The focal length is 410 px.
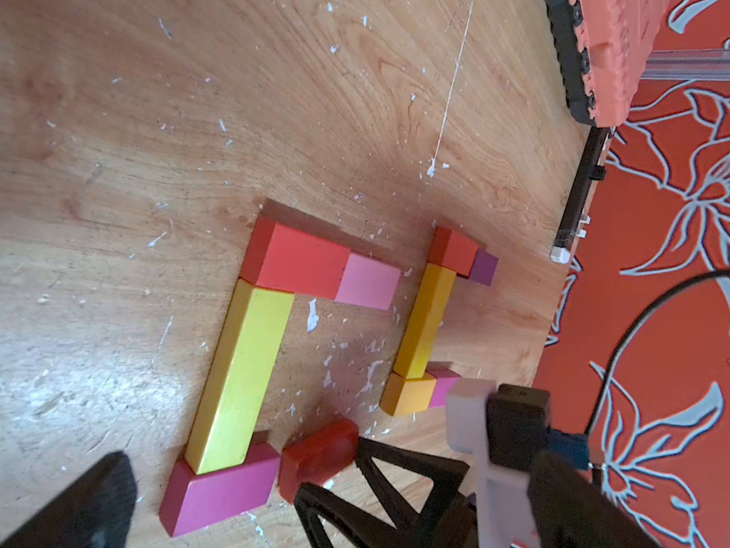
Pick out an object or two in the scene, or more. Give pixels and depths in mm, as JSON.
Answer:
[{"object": "white bracket", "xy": [471, 425], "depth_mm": 240}]

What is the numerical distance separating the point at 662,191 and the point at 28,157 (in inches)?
35.16

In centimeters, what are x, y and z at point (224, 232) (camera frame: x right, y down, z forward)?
(-6.5, -1.8, 18.2)

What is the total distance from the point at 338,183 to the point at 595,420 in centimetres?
73.1

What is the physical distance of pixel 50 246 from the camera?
0.129 m

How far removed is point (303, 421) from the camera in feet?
0.890

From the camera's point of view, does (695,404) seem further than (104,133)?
Yes

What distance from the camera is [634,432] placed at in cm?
74.8

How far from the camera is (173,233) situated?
0.535 ft

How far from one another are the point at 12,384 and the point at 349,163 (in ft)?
0.594

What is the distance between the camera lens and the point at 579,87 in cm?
46.0

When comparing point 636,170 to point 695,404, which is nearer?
point 695,404

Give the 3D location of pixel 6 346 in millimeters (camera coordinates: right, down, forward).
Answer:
(-121, 23, 128)

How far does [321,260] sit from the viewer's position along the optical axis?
0.218 meters

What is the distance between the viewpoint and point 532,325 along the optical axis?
650mm

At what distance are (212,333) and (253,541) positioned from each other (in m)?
0.149

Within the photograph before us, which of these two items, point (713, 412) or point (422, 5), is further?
point (713, 412)

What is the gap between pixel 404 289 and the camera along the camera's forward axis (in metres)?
0.325
